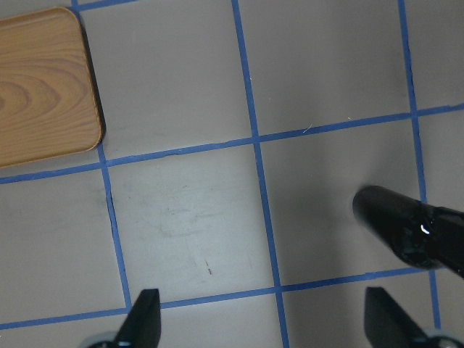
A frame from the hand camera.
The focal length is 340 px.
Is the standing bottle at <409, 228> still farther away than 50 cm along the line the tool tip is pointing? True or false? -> false
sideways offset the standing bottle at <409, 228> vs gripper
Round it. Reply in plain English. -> The lateral move that lines the hand up with the standing bottle at <409, 228> is 17 cm right.
